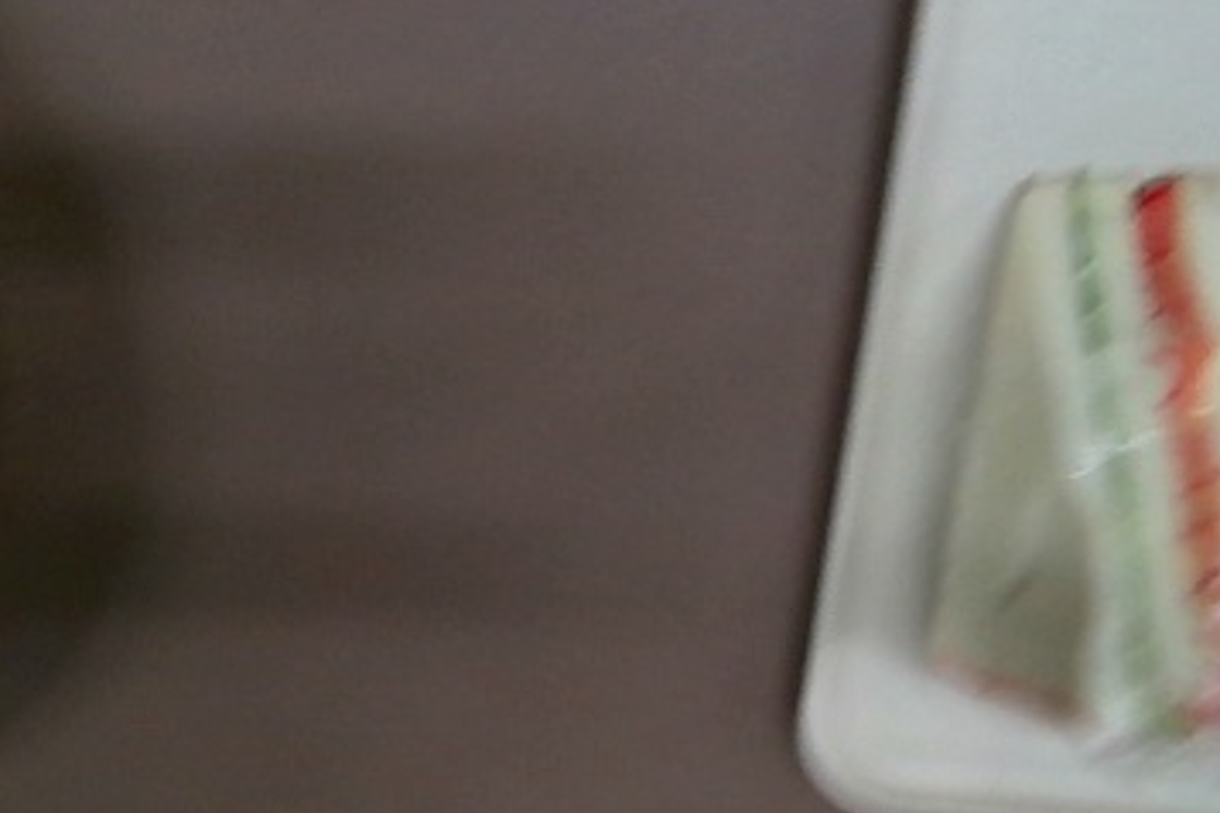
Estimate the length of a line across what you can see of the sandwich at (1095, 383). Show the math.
Real span: about 14.9 cm
Endpoints: (1095, 175), (1095, 746)
Span in the image = 746 - 175 = 571 px
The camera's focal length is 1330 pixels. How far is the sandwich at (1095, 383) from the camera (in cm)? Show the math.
Depth = focal length * real span / span in the image = 1330 * 14.9 / 571 = 34.7 cm
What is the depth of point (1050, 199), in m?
0.343
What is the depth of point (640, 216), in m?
0.355
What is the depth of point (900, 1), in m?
0.333
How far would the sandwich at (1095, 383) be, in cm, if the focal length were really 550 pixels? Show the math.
Depth = focal length * real span / span in the image = 550 * 14.9 / 571 = 14.4 cm
